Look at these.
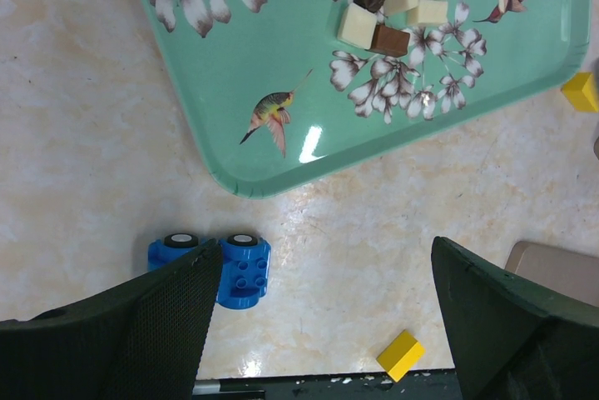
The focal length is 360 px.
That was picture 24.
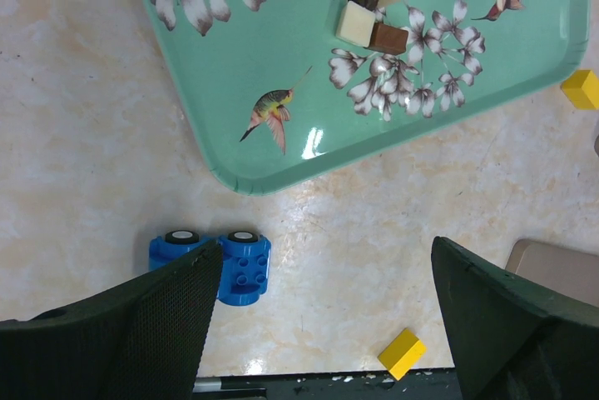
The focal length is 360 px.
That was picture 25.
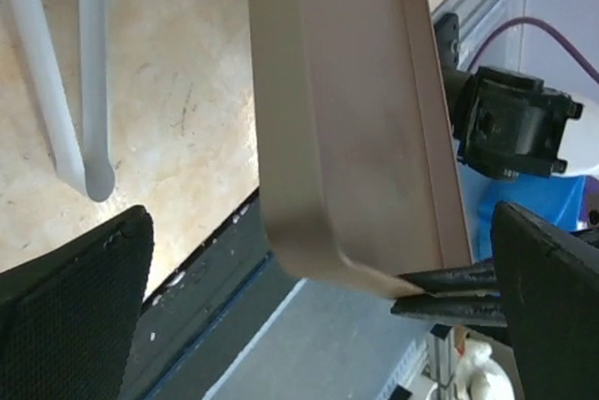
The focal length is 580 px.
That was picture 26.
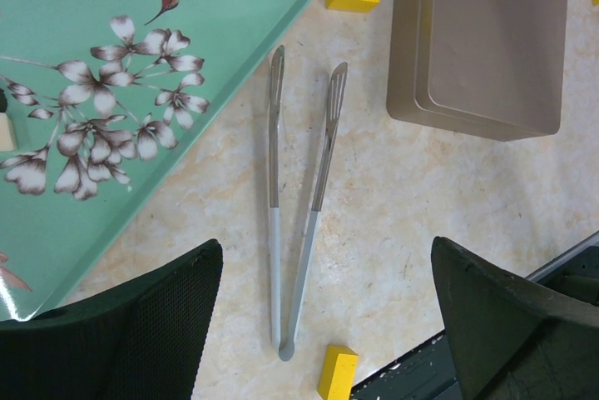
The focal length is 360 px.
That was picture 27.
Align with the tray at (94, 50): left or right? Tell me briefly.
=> Left.
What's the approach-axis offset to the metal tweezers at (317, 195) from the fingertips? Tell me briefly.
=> About 0.152 m, forward only.
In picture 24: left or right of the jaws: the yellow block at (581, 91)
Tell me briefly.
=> Right, I think.
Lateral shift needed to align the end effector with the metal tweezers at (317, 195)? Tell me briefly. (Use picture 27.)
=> Around 0.009 m to the left.
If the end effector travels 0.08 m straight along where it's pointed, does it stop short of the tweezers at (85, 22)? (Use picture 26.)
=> Yes
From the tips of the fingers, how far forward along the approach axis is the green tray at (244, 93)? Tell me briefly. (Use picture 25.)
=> 0.164 m more.
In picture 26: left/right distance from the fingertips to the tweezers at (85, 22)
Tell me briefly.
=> Roughly 0.108 m to the left.
